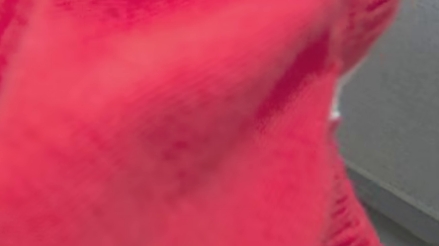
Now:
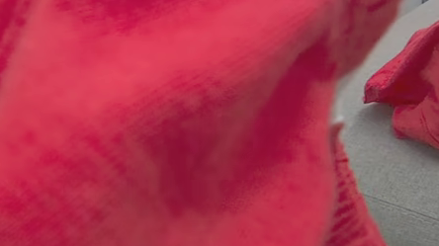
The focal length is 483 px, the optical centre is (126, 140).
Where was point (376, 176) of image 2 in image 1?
out of view
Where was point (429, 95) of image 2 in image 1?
out of view
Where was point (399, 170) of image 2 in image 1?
out of view
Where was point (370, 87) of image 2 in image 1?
out of view
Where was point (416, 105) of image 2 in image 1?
out of view
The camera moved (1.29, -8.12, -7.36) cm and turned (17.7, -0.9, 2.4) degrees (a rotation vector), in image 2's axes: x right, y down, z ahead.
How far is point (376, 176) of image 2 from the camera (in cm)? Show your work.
Same point in image 1: out of view, so can't triangulate
Depth ~ 45.1 cm
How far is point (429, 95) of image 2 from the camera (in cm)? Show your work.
Same point in image 1: out of view, so can't triangulate
Depth ~ 42.5 cm
